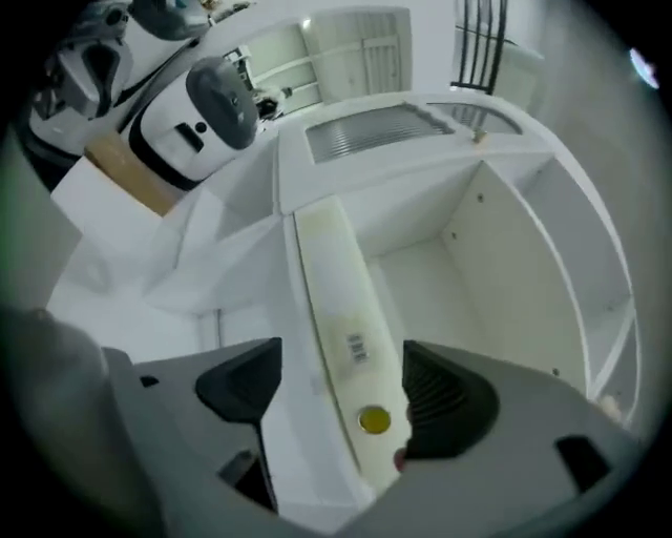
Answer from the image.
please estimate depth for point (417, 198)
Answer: ~223 mm
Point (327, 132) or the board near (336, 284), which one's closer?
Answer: The board near (336, 284)
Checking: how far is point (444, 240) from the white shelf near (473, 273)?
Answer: ~110 mm
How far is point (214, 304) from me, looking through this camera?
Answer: ~390 mm
